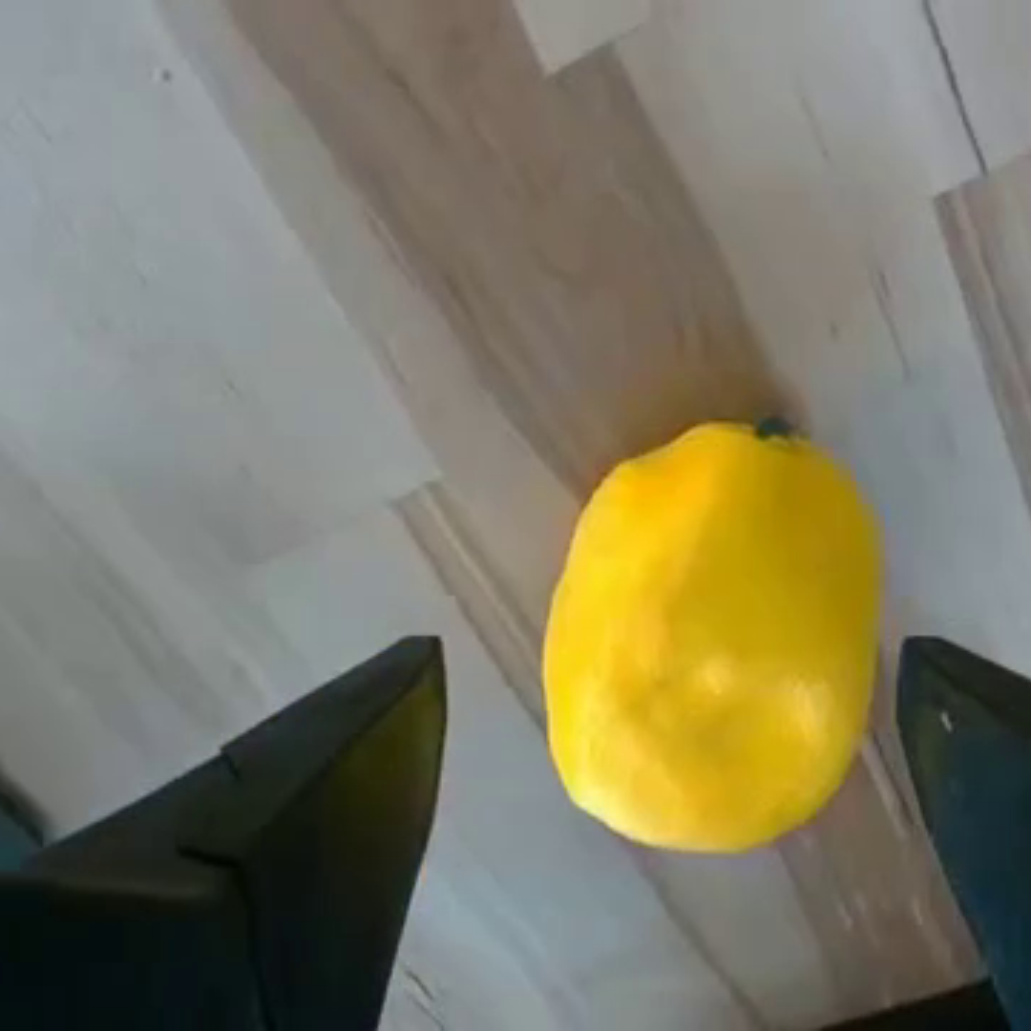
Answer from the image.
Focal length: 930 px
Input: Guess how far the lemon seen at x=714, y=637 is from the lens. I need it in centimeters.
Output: Roughly 12.2 cm from the viewpoint.
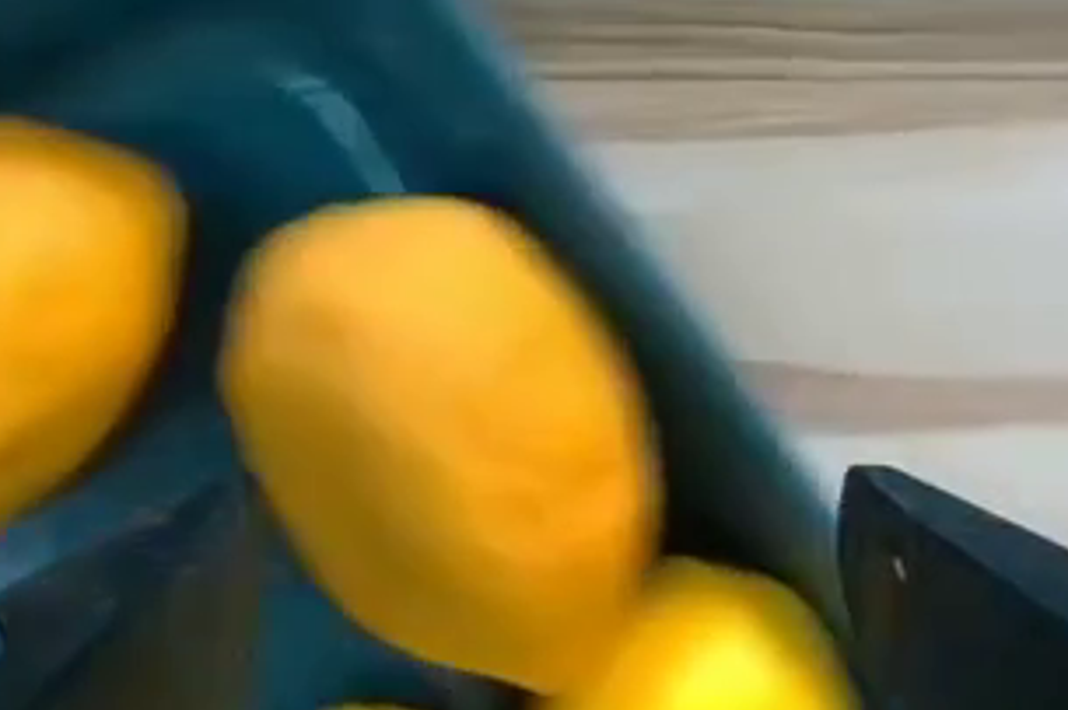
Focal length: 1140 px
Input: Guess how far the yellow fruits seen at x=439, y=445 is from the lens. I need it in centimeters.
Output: Roughly 14.8 cm from the viewpoint.
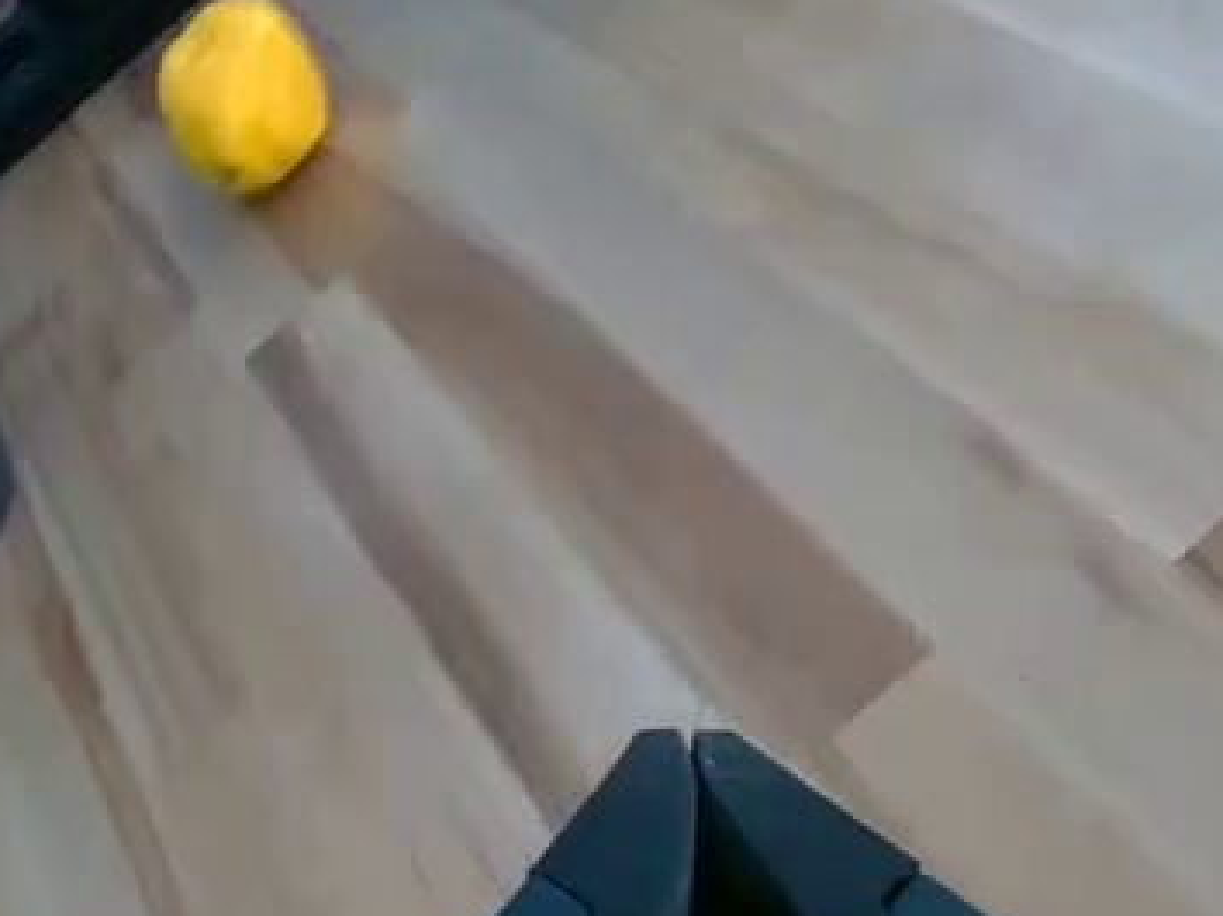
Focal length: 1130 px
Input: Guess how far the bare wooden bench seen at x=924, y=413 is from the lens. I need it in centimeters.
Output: Roughly 25.7 cm from the viewpoint.
